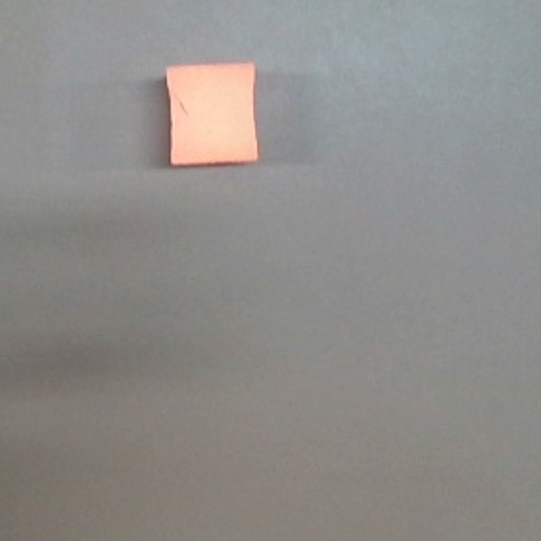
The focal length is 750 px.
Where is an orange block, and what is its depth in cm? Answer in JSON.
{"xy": [210, 96], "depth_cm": 50.8}
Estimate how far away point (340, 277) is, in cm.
58.3
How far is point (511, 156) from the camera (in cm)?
55.5
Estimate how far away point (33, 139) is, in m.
0.56
